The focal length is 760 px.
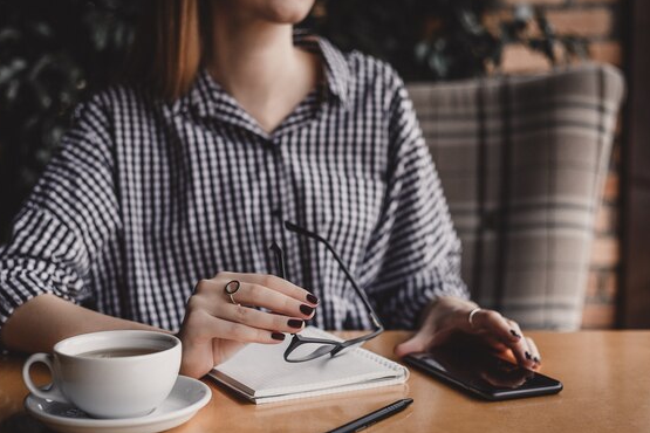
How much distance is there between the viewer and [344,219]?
1172 millimetres

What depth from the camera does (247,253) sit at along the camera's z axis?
1.15 metres

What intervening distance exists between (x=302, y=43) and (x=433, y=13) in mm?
676

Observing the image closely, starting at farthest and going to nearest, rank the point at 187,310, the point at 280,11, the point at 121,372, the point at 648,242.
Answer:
the point at 648,242
the point at 280,11
the point at 187,310
the point at 121,372

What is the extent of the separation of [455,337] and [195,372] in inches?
13.0

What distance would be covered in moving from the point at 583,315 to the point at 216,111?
132cm

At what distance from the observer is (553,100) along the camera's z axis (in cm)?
137

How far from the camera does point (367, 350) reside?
0.82 meters

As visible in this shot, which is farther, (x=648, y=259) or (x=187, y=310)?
(x=648, y=259)

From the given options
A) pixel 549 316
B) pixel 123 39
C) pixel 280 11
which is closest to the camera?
pixel 280 11

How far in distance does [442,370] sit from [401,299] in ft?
1.41

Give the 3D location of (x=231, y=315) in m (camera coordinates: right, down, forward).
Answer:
(-0.08, 0.09, 0.69)

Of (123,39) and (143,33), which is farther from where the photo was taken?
(123,39)

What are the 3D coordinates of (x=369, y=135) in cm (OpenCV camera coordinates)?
(7, -13, 122)

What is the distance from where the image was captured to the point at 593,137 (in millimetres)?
1360

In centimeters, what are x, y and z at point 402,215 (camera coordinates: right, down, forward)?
(12, 0, 121)

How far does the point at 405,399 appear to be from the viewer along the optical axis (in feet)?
2.11

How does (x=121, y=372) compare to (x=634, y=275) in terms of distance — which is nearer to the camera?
(x=121, y=372)

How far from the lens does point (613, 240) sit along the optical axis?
205cm

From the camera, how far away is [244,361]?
75cm

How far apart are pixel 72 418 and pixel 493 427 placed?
0.32 m

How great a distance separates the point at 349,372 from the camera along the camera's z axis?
0.70 meters

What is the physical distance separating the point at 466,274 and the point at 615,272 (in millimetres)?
820
